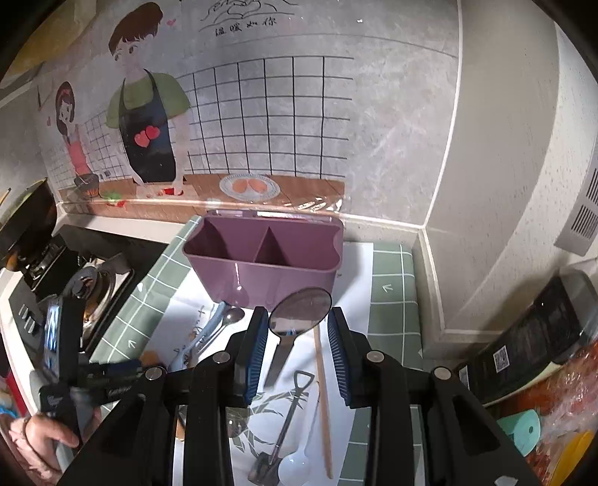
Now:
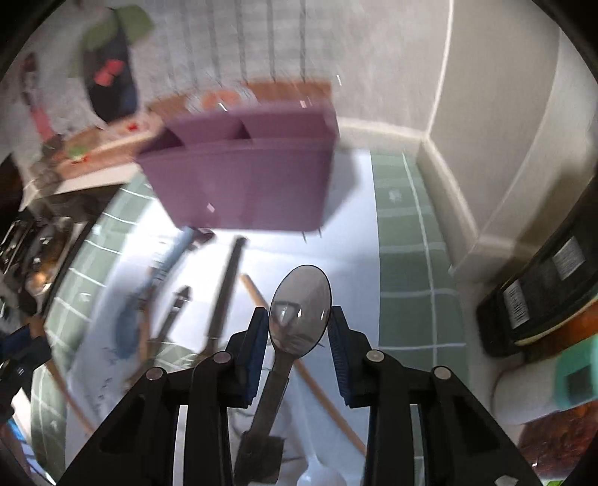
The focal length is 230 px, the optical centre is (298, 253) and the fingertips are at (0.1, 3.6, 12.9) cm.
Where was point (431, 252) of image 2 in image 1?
[407, 337]
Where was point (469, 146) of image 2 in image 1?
[453, 246]
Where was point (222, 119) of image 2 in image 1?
[253, 223]
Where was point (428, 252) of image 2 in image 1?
[404, 337]
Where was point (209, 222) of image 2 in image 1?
[239, 300]
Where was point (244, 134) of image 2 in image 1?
[271, 237]
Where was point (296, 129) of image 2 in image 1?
[312, 238]
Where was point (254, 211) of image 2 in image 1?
[276, 300]
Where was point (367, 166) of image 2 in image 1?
[369, 258]
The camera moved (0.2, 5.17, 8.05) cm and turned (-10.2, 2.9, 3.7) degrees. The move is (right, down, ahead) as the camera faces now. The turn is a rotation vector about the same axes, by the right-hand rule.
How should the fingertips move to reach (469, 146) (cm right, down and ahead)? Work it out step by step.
In image 1: (453, 246)
Lens distortion: too large to triangulate
Estimated depth ≈ 16.8 cm
Right of the camera ≈ 17.7 cm
Down from the camera ≈ -11.1 cm
From the fingertips = (right, down, depth) - fingertips = (17.7, -11.1, 16.8) - (0.1, 3.6, 12.9) = (17.6, -14.7, 3.9) cm
Would closing now pinch that exact spot? no
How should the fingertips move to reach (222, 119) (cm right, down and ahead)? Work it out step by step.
In image 1: (253, 223)
Lens distortion: too large to triangulate
Estimated depth ≈ 20.3 cm
Right of the camera ≈ -7.9 cm
Down from the camera ≈ -14.1 cm
From the fingertips = (right, down, depth) - fingertips = (-7.9, -14.1, 20.3) - (0.1, 3.6, 12.9) = (-8.0, -17.7, 7.4) cm
Would closing now pinch that exact spot? no
